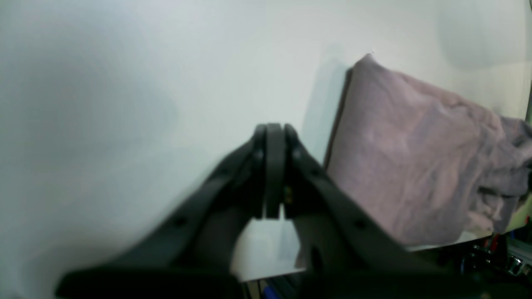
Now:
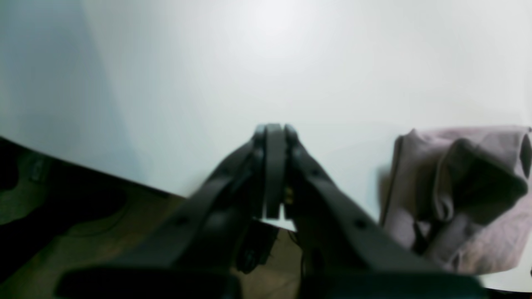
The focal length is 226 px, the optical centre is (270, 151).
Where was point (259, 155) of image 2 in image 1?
on the gripper
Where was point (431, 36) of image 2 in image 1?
out of view
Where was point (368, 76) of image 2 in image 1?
[192, 17]
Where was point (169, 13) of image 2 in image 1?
out of view
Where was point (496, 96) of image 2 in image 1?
[398, 34]
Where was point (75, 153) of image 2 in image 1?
out of view
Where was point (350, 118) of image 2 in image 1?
[177, 98]
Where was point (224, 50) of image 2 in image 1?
out of view
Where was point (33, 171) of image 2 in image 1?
out of view
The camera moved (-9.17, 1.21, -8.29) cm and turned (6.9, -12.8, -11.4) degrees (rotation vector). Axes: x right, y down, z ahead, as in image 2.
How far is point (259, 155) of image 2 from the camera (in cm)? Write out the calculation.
In image 1: it moves with the camera, so can't triangulate
Depth by eye ≈ 9.7 cm
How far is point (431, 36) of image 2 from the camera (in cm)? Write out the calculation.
In image 1: out of view, so can't triangulate
Depth by eye ≈ 22.0 cm
